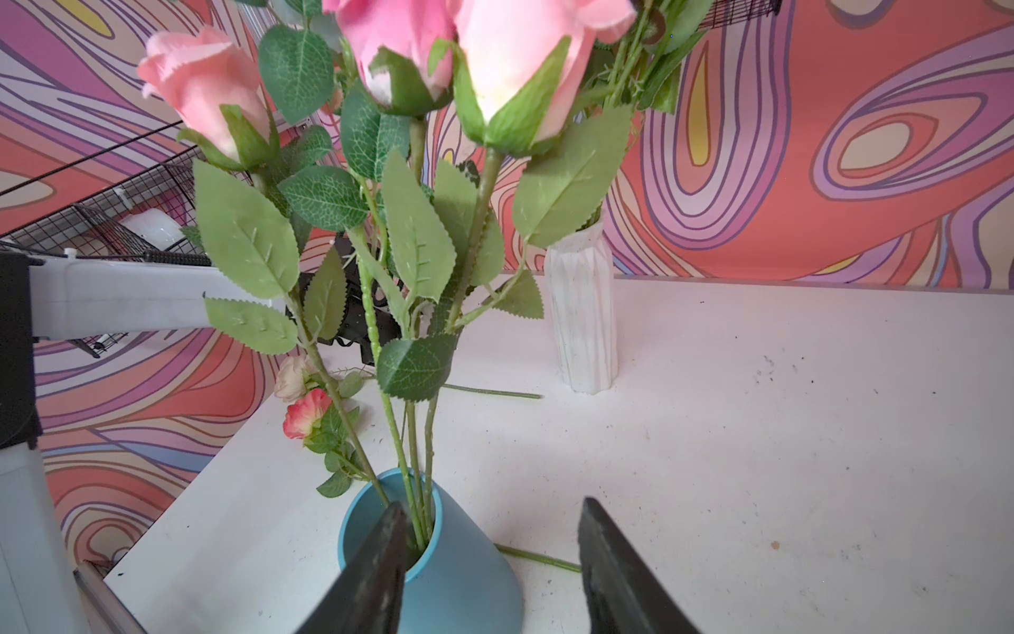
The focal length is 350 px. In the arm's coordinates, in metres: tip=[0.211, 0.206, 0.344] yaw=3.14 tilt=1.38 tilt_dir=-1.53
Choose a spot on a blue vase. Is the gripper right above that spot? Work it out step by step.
Blue vase: at (462, 590)
Where the gripper would land: below the image
Offset right in the image ≈ -0.064 m
Offset up in the image ≈ 0.040 m
Image right, in the arm's axes = (cos(yaw), sin(yaw)) = (cos(3.14), sin(3.14)) = (-1.000, 0.002)
Image up, in the arm's axes = (-sin(yaw), cos(yaw)) = (-0.002, -1.000)
Move = offset right × image right + offset up × image up = -0.064 × (-1.000, 0.002) + 0.040 × (-0.002, -1.000) = (0.064, -0.040) m
New position = tip + move = (0.211, 0.206) + (0.064, -0.040) = (0.275, 0.166) m
Length of the move = √(0.064² + (-0.040)²) = 0.075 m
Lined up (within 0.02 m)? 0.075 ≥ 0.02, so no
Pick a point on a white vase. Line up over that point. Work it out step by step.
White vase: at (579, 258)
Where the gripper would land: below the image
Offset right in the image ≈ 0.070 m
Offset up in the image ≈ 0.302 m
Image right, in the arm's axes = (cos(yaw), sin(yaw)) = (cos(3.14), sin(3.14)) = (-1.000, 0.002)
Image up, in the arm's axes = (-sin(yaw), cos(yaw)) = (-0.002, -1.000)
Move = offset right × image right + offset up × image up = 0.070 × (-1.000, 0.002) + 0.302 × (-0.002, -1.000) = (-0.071, -0.302) m
New position = tip + move = (0.211, 0.206) + (-0.071, -0.302) = (0.140, -0.096) m
Length of the move = √((-0.071)² + (-0.302)²) = 0.310 m
Lined up already (within 0.02 m)? 0.310 ≥ 0.02, so no
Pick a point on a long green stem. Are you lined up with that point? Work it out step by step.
Long green stem: at (293, 298)
Where the gripper would land: below the image
Offset right in the image ≈ -0.117 m
Offset up in the image ≈ 0.125 m
Image right, in the arm's axes = (cos(yaw), sin(yaw)) = (cos(3.14), sin(3.14)) = (-1.000, 0.002)
Image up, in the arm's axes = (-sin(yaw), cos(yaw)) = (-0.002, -1.000)
Move = offset right × image right + offset up × image up = -0.117 × (-1.000, 0.002) + 0.125 × (-0.002, -1.000) = (0.117, -0.125) m
New position = tip + move = (0.211, 0.206) + (0.117, -0.125) = (0.328, 0.081) m
Length of the move = √(0.117² + (-0.125)²) = 0.171 m
Lined up (within 0.02 m)? 0.171 ≥ 0.02, so no
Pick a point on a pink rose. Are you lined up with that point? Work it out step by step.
Pink rose: at (198, 71)
Where the gripper would land: below the image
Offset right in the image ≈ -0.110 m
Offset up in the image ≈ 0.147 m
Image right, in the arm's axes = (cos(yaw), sin(yaw)) = (cos(3.14), sin(3.14)) = (-1.000, 0.002)
Image up, in the arm's axes = (-sin(yaw), cos(yaw)) = (-0.002, -1.000)
Move = offset right × image right + offset up × image up = -0.110 × (-1.000, 0.002) + 0.147 × (-0.002, -1.000) = (0.110, -0.147) m
New position = tip + move = (0.211, 0.206) + (0.110, -0.147) = (0.321, 0.059) m
Length of the move = √(0.110² + (-0.147)²) = 0.184 m
Lined up (within 0.02 m)? 0.184 ≥ 0.02, so no
